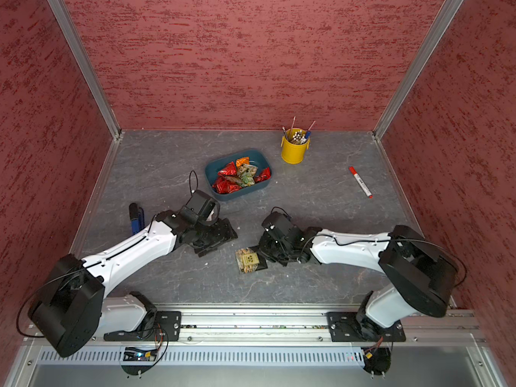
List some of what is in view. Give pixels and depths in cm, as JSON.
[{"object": "yellow metal pencil bucket", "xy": [294, 143], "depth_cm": 103.7}, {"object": "blue black stapler", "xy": [136, 213], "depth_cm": 94.6}]
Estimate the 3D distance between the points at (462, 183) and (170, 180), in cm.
96.1
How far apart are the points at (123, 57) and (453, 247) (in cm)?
126.1
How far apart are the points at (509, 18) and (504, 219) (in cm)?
49.9
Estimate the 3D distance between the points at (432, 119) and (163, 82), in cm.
97.6
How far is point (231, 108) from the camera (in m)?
1.172
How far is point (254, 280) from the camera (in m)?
0.838
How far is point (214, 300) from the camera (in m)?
0.800
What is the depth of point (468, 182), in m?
0.796
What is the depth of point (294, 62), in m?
1.008
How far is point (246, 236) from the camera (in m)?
0.917
